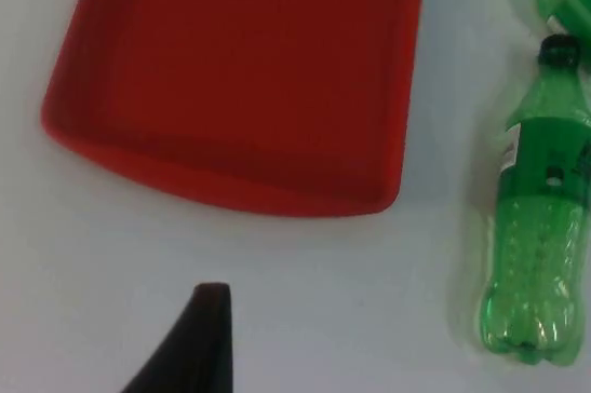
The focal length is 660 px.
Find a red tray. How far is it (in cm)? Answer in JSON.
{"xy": [234, 68], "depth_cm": 49.8}
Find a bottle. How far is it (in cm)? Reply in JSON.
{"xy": [532, 309], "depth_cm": 42.0}
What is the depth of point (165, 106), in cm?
47.7
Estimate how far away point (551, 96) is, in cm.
48.6
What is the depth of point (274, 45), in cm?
51.1
